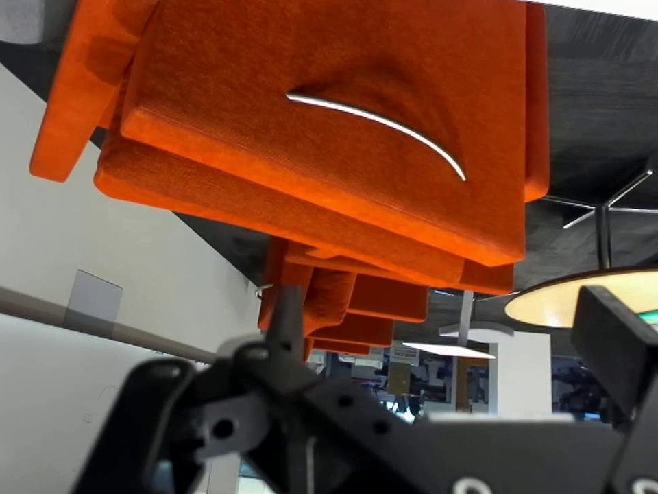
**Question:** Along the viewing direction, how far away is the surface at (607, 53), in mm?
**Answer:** 1439 millimeters

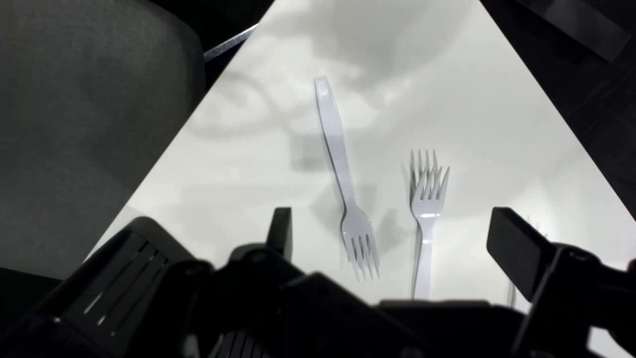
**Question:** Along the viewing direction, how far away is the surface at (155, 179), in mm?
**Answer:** 284 millimeters

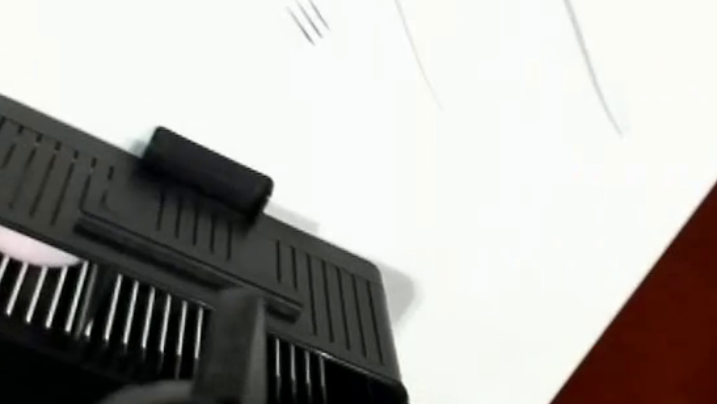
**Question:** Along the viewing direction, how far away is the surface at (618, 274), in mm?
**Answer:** 641 millimeters

